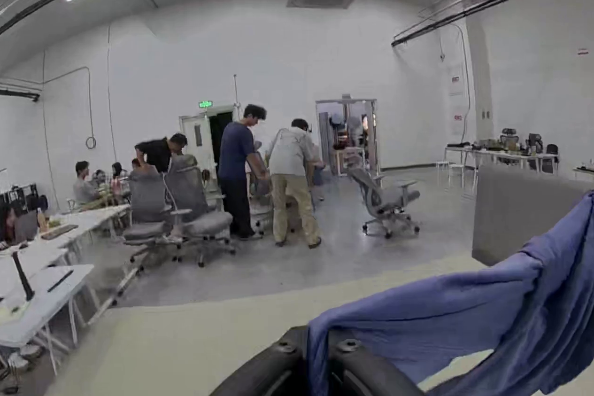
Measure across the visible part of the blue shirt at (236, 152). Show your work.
Real size ~ 63.5 cm
Edge pixels: (234, 179), (239, 123)
Size in the image = sqrt((239 - 234)**2 + (179 - 123)**2) = 56 px
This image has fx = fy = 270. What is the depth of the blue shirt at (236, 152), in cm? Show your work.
Depth = focal length * real size / size in the image = 270 * 63.5 / 56 = 306.2 cm
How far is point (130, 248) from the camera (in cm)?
319.5
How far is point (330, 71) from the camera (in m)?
6.42
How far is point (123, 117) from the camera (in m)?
5.49
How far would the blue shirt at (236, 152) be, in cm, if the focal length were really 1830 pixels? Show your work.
Depth = focal length * real size / size in the image = 1830 * 63.5 / 56 = 2075.1 cm
